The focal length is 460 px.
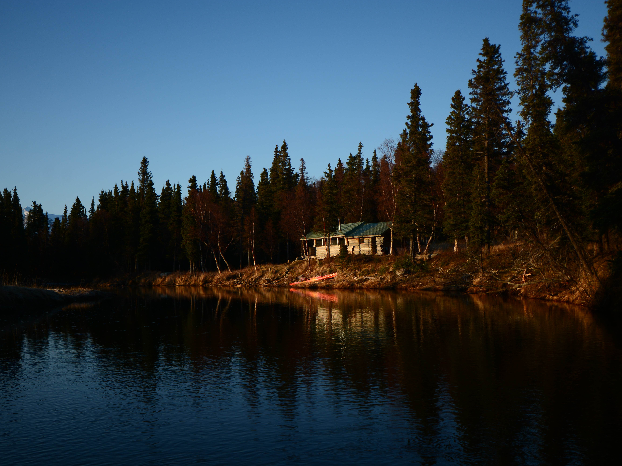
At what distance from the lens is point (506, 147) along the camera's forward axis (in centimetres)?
4423

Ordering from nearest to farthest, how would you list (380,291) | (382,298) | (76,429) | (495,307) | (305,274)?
1. (76,429)
2. (495,307)
3. (382,298)
4. (380,291)
5. (305,274)

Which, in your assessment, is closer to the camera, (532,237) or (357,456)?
(357,456)

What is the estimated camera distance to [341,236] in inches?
2768

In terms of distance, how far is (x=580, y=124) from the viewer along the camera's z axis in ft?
84.6

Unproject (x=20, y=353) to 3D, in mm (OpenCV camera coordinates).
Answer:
(-13656, 5663, 21366)

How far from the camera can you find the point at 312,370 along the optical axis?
1722cm

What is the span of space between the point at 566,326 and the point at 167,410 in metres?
21.0

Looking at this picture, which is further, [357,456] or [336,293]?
[336,293]

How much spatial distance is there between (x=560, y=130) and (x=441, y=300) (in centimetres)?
1623

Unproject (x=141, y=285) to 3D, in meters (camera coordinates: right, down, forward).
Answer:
(-29.31, 9.13, 78.77)

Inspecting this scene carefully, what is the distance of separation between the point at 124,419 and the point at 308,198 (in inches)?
2683

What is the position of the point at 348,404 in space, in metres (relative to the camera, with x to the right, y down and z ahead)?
(1.09, 4.99, 13.33)

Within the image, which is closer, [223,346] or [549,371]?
[549,371]

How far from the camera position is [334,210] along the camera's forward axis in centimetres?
6780

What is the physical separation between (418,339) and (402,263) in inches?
1256

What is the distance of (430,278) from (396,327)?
1022 inches

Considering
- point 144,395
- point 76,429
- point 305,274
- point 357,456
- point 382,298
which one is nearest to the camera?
point 357,456

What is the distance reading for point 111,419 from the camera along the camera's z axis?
1252 cm

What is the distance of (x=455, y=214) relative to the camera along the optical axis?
4947 cm

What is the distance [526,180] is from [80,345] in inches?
1292

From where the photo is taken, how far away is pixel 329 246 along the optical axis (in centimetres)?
7029

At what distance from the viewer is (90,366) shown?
61.4 ft
